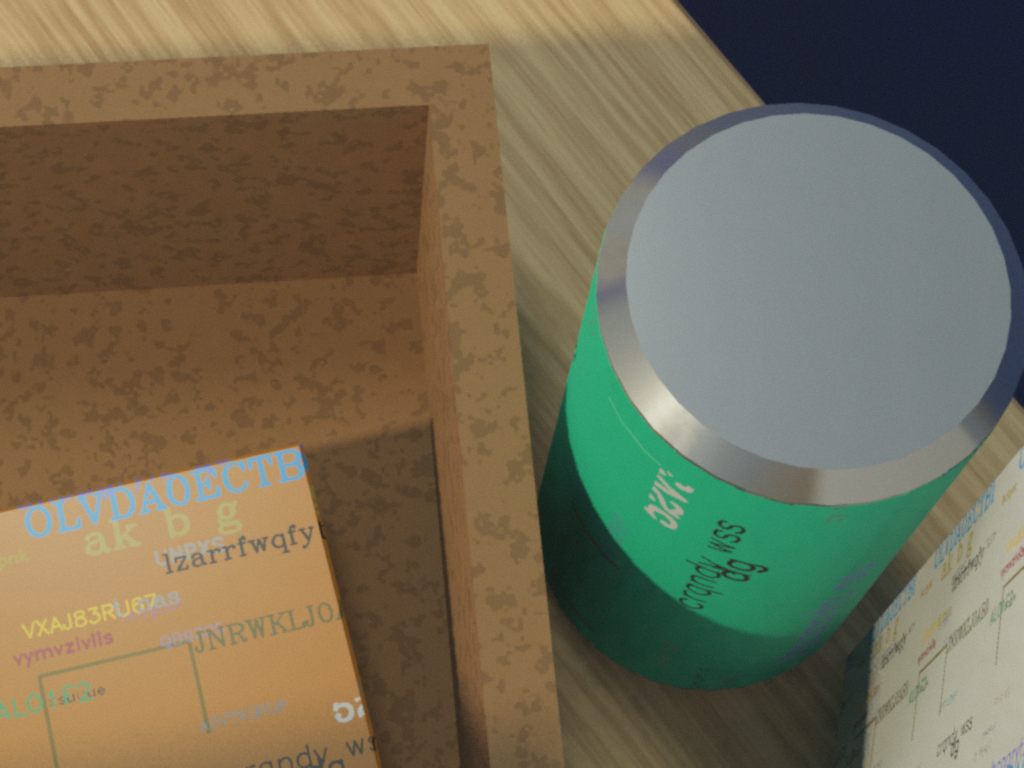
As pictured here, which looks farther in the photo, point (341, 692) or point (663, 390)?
point (341, 692)

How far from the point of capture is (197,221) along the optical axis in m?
0.425

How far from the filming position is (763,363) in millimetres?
326

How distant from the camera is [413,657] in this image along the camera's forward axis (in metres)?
0.428

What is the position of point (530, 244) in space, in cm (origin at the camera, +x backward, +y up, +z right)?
(-46.5, 2.9, 0.4)

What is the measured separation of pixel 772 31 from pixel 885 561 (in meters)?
0.813

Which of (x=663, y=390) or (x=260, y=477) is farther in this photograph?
(x=260, y=477)

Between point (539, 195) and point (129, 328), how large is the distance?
90mm

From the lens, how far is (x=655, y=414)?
0.325 meters

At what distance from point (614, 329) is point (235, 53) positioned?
17.7cm

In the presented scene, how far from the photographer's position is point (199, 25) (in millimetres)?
479

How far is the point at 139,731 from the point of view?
389 mm

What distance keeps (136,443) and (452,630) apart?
7.5 cm

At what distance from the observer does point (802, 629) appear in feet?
1.293

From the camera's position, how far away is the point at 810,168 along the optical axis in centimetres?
33.8

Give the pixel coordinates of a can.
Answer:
[771, 388]

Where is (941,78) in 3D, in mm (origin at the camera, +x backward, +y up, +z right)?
(-1040, 143, 201)

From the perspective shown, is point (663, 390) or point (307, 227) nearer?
point (663, 390)
